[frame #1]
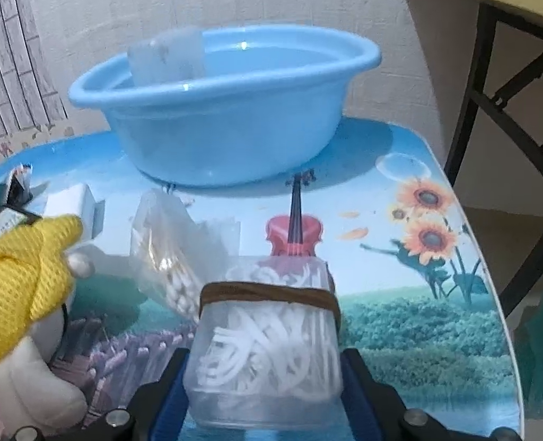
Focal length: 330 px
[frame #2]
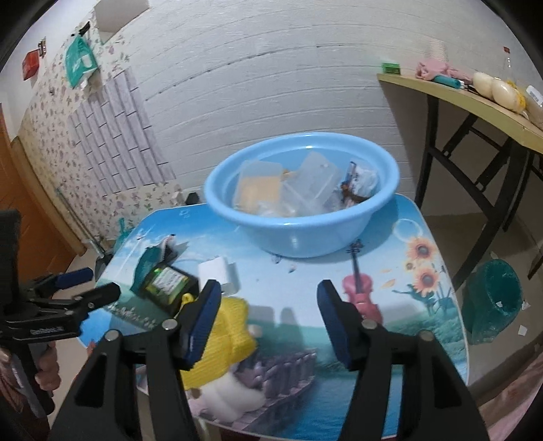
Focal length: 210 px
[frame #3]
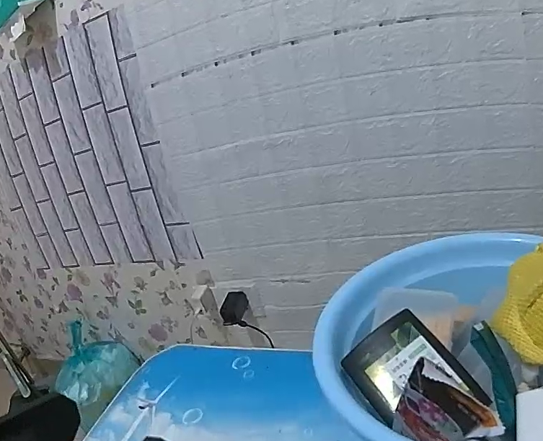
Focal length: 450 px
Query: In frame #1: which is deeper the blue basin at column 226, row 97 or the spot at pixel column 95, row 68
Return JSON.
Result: {"value": "spot at pixel column 95, row 68"}
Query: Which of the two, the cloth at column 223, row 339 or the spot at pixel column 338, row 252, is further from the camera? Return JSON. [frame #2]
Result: {"value": "spot at pixel column 338, row 252"}
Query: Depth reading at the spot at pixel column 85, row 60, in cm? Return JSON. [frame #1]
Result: {"value_cm": 68.5}
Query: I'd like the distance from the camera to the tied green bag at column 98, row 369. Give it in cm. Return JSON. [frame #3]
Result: {"value_cm": 114.1}
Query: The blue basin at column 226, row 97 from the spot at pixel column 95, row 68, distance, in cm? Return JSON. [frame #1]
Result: {"value_cm": 18.7}
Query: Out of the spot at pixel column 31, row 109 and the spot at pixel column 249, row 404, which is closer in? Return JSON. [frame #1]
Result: {"value": "spot at pixel column 249, row 404"}
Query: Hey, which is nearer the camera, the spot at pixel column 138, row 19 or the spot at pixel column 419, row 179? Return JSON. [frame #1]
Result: {"value": "spot at pixel column 419, row 179"}
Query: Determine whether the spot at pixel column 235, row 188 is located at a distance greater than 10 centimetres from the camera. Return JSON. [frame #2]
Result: {"value": true}
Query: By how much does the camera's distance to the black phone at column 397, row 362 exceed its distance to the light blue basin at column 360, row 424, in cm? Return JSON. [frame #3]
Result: {"value_cm": 4.5}
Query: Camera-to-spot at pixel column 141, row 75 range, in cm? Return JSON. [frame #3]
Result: {"value_cm": 85.0}
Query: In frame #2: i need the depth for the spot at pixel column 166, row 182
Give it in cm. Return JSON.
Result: {"value_cm": 91.2}
